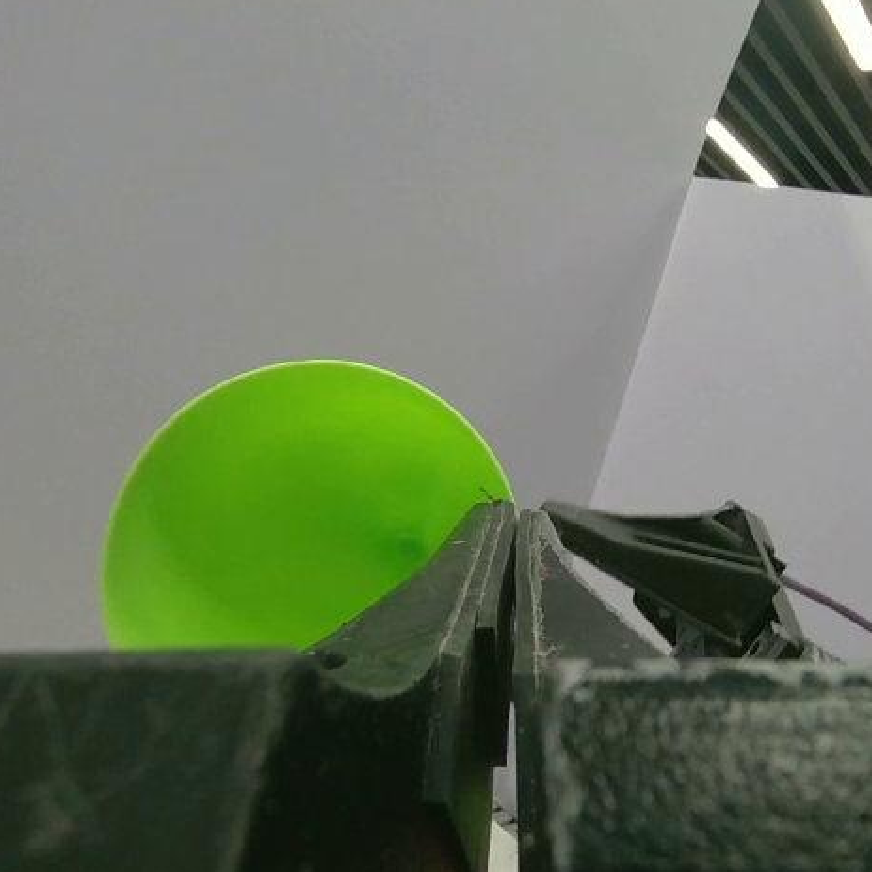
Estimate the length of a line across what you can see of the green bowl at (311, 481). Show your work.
True span ~ 8.0 cm
Edges: (107, 633), (429, 392)
Span in the image = sqrt((429 - 107)**2 + (633 - 392)**2) = 402 px
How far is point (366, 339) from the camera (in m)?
0.71
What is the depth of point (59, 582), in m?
0.58
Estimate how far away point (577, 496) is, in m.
1.04
